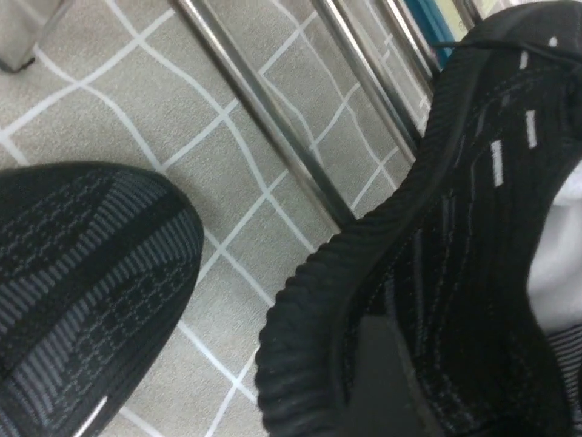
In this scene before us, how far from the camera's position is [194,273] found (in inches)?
7.90

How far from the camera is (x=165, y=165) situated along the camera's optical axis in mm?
238

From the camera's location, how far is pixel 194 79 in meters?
0.255

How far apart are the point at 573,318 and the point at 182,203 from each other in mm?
147

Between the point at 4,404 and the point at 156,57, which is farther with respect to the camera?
the point at 156,57

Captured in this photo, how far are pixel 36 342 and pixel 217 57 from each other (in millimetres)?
103

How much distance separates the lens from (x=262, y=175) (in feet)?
0.906

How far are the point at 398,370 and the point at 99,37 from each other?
0.193 meters

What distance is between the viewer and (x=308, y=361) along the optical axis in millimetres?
155

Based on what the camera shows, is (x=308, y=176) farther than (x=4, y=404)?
Yes

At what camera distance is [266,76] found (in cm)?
28.4

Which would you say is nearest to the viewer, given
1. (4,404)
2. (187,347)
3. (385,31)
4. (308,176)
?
(4,404)

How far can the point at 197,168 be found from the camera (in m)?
0.249

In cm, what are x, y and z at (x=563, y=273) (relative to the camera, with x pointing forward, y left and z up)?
(20.0, -9.8, -2.0)

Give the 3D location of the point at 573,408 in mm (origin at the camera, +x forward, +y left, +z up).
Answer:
(118, -60, -41)

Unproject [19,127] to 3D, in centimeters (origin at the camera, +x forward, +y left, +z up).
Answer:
(19.9, 9.9, 3.3)

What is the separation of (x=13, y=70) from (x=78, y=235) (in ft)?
0.258

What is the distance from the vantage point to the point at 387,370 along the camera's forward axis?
0.094 m

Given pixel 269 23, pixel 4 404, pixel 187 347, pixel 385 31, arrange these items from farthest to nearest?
pixel 385 31, pixel 269 23, pixel 187 347, pixel 4 404

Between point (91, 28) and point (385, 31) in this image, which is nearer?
point (91, 28)

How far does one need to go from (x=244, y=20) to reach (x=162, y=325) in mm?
168

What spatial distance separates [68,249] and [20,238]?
0.043ft

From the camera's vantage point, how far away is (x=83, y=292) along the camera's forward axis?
6.22 inches
